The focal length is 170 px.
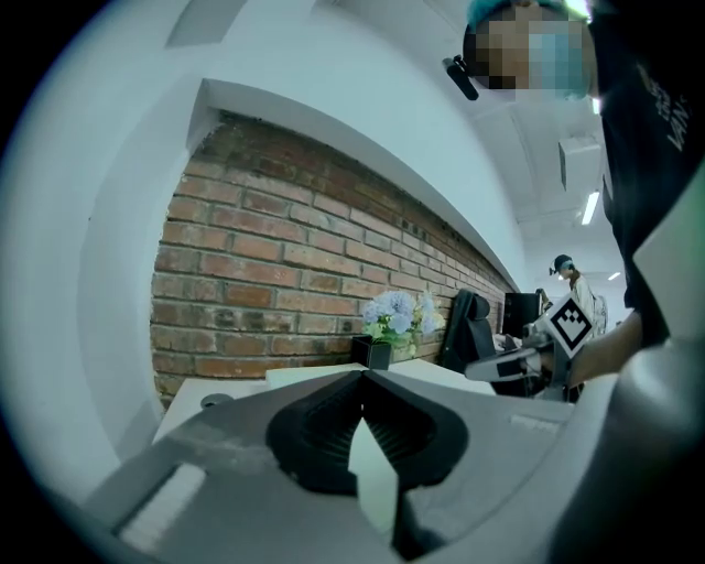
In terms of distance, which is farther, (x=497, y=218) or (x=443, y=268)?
(x=497, y=218)

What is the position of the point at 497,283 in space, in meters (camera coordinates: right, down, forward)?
(1.538, -0.009, 1.499)

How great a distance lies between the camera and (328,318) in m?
0.450

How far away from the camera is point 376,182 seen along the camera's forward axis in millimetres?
553

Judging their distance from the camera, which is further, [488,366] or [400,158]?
[400,158]

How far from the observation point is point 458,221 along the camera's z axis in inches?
28.04

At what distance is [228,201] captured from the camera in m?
0.307

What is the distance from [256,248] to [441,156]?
0.785 m

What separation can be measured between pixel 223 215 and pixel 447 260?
952mm

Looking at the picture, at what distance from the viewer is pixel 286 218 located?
389 mm

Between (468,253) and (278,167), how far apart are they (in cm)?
117.1

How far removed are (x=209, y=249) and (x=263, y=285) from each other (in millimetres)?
149

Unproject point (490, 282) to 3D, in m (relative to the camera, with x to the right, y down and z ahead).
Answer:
(1.275, -0.018, 1.330)

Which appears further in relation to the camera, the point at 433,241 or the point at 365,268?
the point at 433,241

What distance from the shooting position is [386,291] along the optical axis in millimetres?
569

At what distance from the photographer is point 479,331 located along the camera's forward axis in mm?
715

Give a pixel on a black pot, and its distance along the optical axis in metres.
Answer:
(373, 353), 0.421 metres

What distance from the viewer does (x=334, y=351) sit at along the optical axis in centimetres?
45.5
